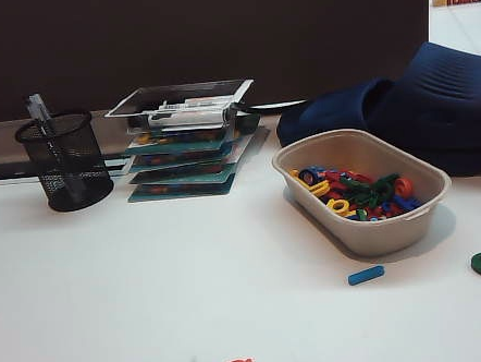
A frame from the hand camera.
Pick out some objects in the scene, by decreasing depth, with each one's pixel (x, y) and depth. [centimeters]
pen: [36, 107], 61.8 cm
black mesh pen holder: [65, 155], 58.7 cm
beige plastic container: [359, 151], 54.3 cm

